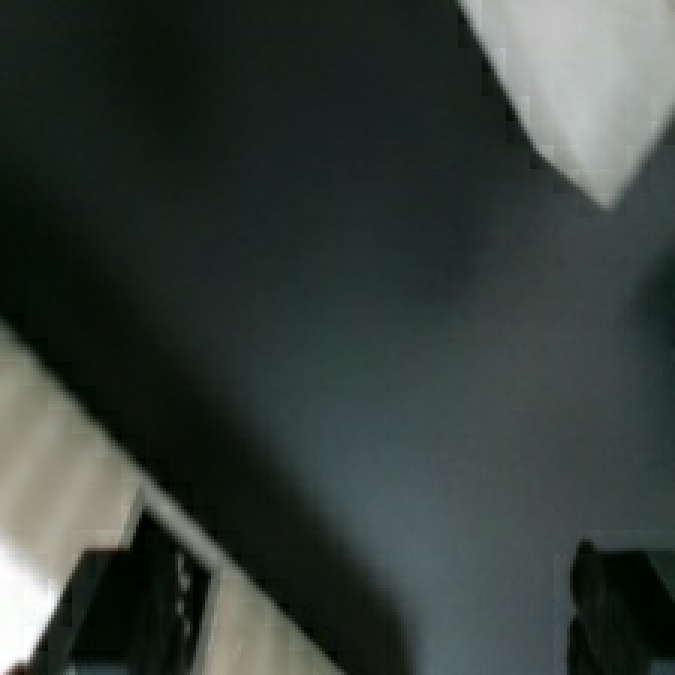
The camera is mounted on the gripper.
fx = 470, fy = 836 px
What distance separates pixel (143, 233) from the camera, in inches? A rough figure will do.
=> about 4 in
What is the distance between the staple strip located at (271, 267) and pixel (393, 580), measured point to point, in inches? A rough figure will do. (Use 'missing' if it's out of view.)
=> missing
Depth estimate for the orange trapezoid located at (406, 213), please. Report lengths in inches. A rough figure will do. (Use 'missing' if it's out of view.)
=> missing
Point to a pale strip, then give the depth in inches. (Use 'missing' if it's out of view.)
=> (61, 483), 4 in
